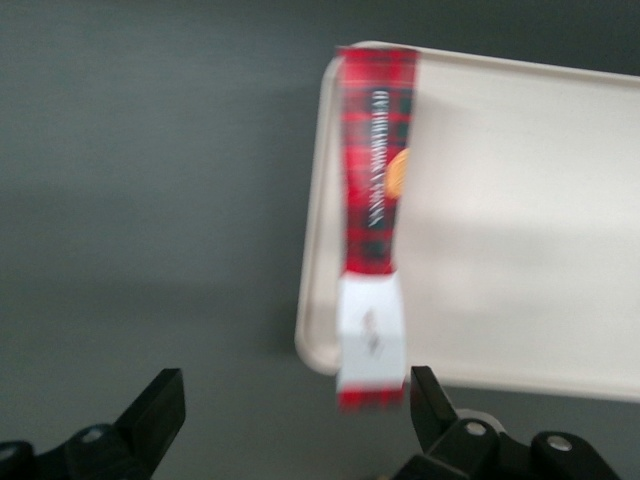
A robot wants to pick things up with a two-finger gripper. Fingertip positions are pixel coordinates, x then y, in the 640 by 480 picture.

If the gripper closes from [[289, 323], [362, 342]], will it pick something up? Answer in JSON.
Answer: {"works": false, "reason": "finger_hits_object"}

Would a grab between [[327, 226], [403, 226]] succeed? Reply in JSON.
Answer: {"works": true}

